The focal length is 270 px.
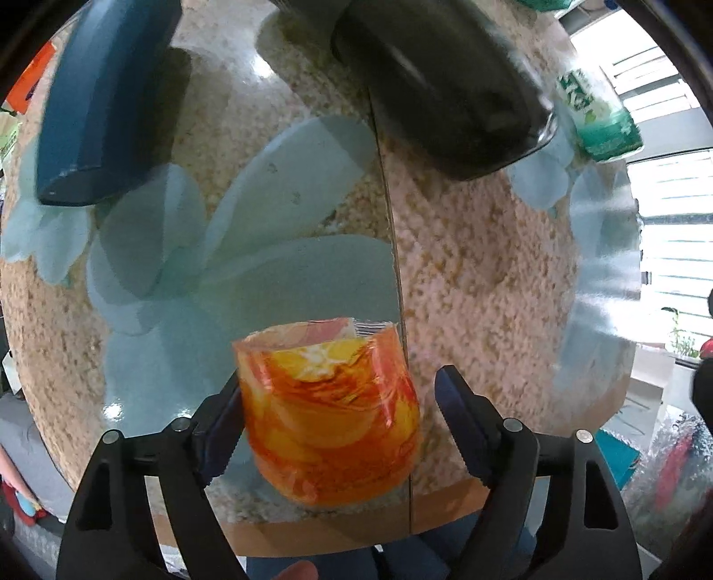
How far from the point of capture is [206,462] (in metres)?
0.059

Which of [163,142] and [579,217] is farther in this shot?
[579,217]

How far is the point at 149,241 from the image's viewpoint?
107 mm

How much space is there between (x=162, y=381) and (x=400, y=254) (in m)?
0.140

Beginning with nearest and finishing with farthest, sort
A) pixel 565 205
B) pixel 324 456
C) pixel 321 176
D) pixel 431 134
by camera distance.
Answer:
pixel 324 456, pixel 431 134, pixel 321 176, pixel 565 205

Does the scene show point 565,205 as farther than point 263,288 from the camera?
Yes

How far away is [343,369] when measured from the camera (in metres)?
0.068

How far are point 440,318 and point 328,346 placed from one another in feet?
0.275

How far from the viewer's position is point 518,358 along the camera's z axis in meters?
0.149

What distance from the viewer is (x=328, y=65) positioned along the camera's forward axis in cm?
11.1

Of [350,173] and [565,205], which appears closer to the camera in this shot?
[350,173]

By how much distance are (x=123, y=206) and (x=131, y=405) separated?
0.365 ft

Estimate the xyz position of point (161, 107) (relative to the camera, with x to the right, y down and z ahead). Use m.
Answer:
(-0.106, -0.106, 0.097)

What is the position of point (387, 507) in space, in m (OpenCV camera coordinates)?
(0.025, 0.144, 0.146)

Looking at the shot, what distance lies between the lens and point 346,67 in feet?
0.369

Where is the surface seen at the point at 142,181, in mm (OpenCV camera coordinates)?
(-108, -60, 102)

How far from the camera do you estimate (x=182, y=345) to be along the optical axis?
11.5 centimetres

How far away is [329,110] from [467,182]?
0.269ft

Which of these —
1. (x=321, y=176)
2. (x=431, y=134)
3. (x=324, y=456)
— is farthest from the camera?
(x=321, y=176)

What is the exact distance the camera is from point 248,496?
129 millimetres

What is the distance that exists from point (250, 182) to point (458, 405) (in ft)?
0.418

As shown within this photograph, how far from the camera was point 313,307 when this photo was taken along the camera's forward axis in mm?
124

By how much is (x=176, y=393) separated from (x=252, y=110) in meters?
0.151
